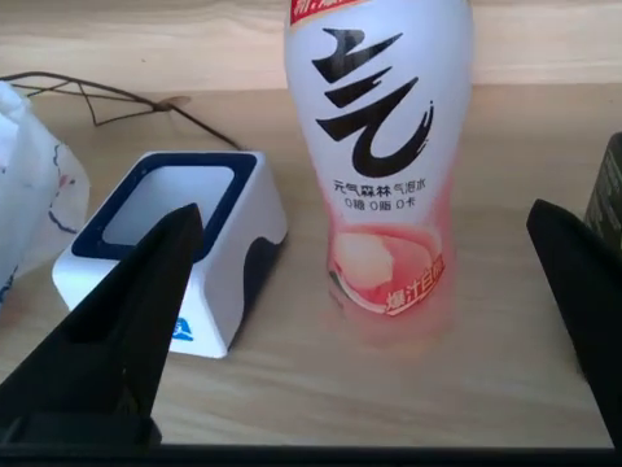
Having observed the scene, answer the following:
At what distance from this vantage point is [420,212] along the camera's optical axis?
0.155 meters

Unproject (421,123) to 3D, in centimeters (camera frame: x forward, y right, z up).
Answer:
(12.8, 3.4, 3.4)

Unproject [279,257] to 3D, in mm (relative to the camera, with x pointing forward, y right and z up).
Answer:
(296, -22, -17)

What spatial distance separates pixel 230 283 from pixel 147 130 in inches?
14.00

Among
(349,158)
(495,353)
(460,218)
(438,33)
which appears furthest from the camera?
(460,218)

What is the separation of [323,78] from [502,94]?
36.6 centimetres

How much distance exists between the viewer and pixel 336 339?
238mm

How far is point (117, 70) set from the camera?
1.979 ft

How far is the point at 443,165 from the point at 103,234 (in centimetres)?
19.1

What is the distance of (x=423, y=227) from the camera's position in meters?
0.162

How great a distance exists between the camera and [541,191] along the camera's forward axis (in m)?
0.303

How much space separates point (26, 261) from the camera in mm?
292

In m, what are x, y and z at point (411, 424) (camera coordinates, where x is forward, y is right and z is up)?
(0.196, 0.047, -0.090)

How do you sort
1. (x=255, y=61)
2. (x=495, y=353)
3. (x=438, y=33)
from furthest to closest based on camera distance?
(x=255, y=61) → (x=495, y=353) → (x=438, y=33)

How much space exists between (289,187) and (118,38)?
0.382 metres

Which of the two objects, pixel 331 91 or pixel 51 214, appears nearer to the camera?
pixel 331 91

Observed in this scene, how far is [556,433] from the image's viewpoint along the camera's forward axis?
0.592 feet

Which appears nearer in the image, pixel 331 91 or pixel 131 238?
pixel 331 91

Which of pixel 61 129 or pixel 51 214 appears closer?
pixel 51 214

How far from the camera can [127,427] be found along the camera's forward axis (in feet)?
0.206

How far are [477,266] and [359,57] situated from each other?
0.185m

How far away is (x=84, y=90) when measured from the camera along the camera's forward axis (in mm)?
636

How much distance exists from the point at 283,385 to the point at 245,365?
2.6 centimetres
